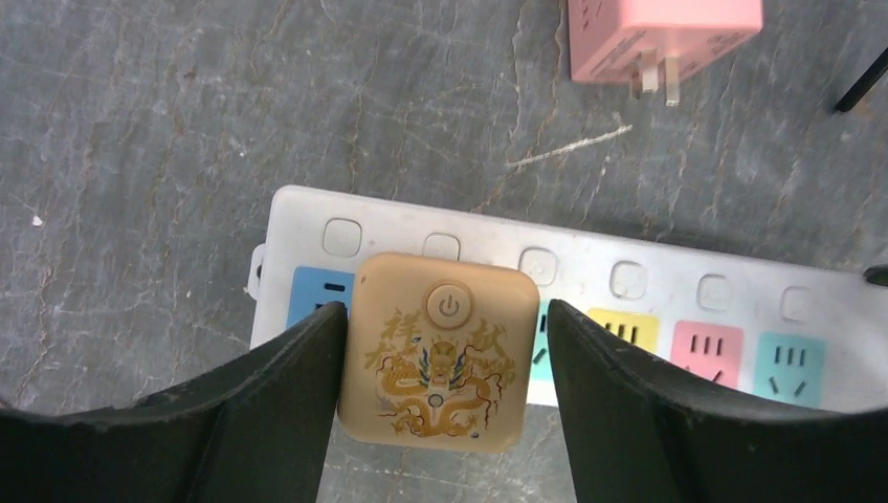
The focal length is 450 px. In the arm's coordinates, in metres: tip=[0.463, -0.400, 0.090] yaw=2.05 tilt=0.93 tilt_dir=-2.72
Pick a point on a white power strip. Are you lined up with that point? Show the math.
White power strip: pixel (797, 319)
Spot straight below the gripper: (445, 309)
Gap right in the picture ≈ 0.166 m
Gap up in the picture ≈ -0.010 m
Picture right, in the arm's axes = (cos(yaw), sin(yaw)) = (cos(2.05), sin(2.05)) = (-0.461, 0.887)
Picture up, in the arm's axes = (-sin(yaw), cos(yaw)) = (-0.887, -0.461)
Move = gap right × picture right + gap up × picture up = 0.166 × (-0.461, 0.887) + (-0.010) × (-0.887, -0.461) = (-0.068, 0.152) m
Target = tip + move = (0.463, -0.400) + (-0.068, 0.152) = (0.395, -0.248) m
Distance to move = √((-0.068)² + 0.152²) = 0.167 m
Lined up (within 0.02 m)? 0.167 ≥ 0.02, so no
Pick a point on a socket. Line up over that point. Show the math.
Socket: pixel (707, 345)
Spot straight below the gripper: (445, 309)
Gap right in the picture ≈ 0.121 m
Gap up in the picture ≈ -0.021 m
Picture right, in the arm's axes = (cos(yaw), sin(yaw)) = (cos(2.05), sin(2.05)) = (-0.461, 0.887)
Picture up, in the arm's axes = (-sin(yaw), cos(yaw)) = (-0.887, -0.461)
Move = gap right × picture right + gap up × picture up = 0.121 × (-0.461, 0.887) + (-0.021) × (-0.887, -0.461) = (-0.037, 0.117) m
Target = tip + move = (0.463, -0.400) + (-0.037, 0.117) = (0.426, -0.283) m
Distance to move = √((-0.037)² + 0.117²) = 0.123 m
Lined up before the move (within 0.02 m)? 0.123 ≥ 0.02, so no
